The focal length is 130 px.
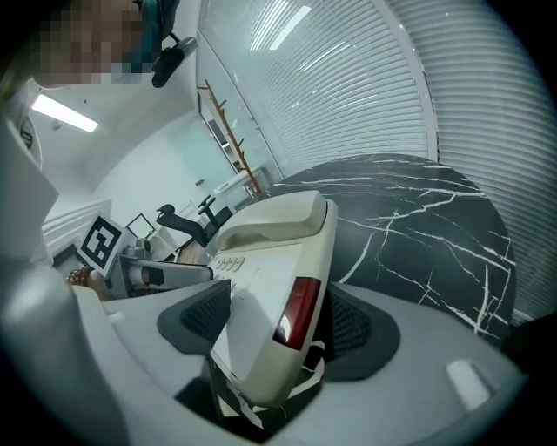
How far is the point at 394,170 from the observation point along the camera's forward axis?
29.9 centimetres

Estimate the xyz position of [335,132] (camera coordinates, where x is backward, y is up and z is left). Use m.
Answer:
(-0.573, 0.448, -0.305)

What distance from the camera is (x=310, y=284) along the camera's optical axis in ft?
0.212

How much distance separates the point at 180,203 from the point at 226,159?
1556mm

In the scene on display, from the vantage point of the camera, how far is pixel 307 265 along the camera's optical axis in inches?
2.91

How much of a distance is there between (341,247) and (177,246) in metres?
3.869

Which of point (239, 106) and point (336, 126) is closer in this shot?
point (336, 126)

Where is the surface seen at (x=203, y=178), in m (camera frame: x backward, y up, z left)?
(-2.838, 0.992, 1.767)

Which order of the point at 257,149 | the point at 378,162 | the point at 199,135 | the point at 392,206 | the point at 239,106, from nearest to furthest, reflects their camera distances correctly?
the point at 392,206 < the point at 378,162 < the point at 239,106 < the point at 257,149 < the point at 199,135

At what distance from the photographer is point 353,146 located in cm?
54.3

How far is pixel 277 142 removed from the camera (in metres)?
0.998

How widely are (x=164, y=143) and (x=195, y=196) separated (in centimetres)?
148.9

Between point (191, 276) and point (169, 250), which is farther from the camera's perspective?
point (169, 250)

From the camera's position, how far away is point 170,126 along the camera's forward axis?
212.9 centimetres

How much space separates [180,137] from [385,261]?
376.5 centimetres

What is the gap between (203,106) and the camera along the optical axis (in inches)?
83.25

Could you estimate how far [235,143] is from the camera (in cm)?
108.5
